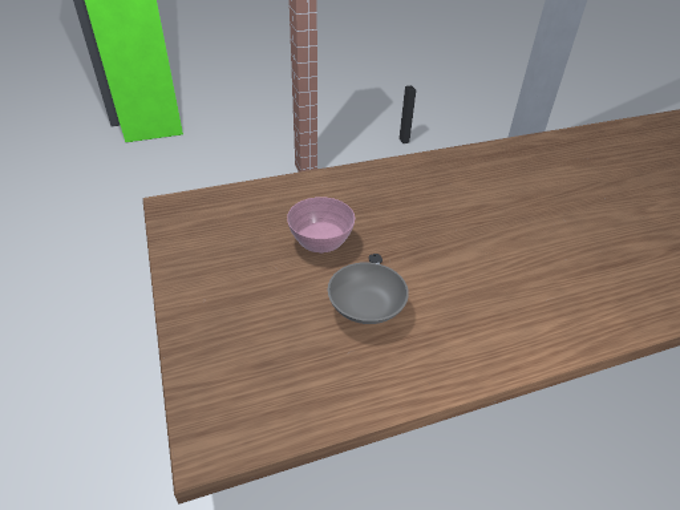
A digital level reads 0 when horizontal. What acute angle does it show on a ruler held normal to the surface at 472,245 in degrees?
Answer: 90 deg
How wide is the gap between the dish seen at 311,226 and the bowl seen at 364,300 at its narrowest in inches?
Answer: 2.1 inches
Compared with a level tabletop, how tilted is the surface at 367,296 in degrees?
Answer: 0 deg
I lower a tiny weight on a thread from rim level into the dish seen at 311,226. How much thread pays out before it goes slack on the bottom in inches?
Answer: 1.6 inches
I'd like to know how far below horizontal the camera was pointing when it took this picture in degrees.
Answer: 42 deg
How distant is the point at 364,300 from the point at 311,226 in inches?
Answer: 7.5 inches
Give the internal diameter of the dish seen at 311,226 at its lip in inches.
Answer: 4.2 inches
